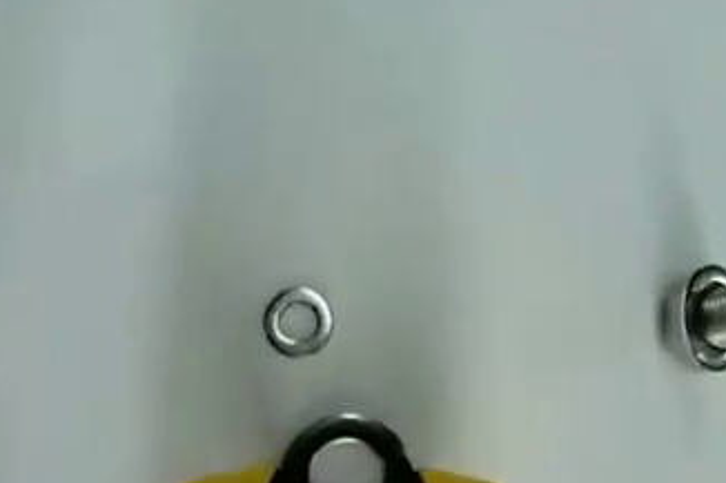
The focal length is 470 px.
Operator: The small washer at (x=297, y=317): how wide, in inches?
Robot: 0.8 in
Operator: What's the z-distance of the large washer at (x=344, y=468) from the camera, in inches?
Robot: 4.8 in
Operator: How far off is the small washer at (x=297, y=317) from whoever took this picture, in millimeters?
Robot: 131 mm
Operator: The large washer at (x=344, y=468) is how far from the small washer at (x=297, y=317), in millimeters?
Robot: 44 mm
